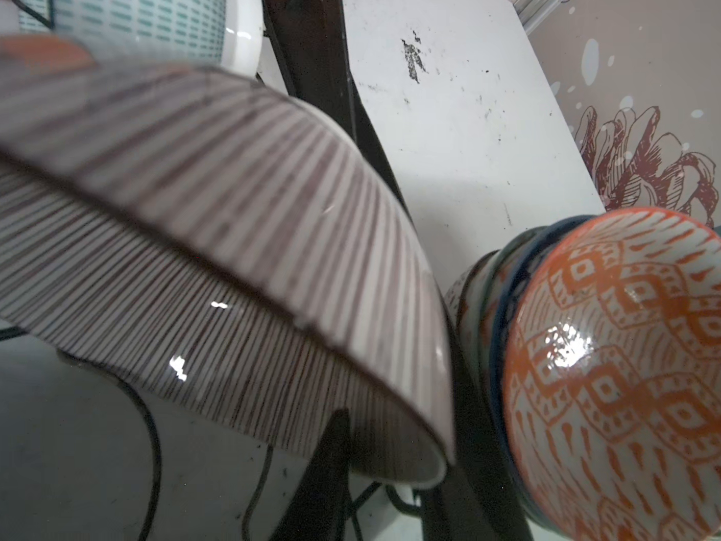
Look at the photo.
What's the forward offset of the red-patterned bowl located at (641, 389) from the fingertips along the tool axis? In centimeters, please. A rough figure will do. Spell it out. Five centimetres
How far is the red-patterned bowl located at (641, 389) laterally from where the fingertips are? In centimeters, please. A rough figure will do. Spell it out. Right thirteen centimetres
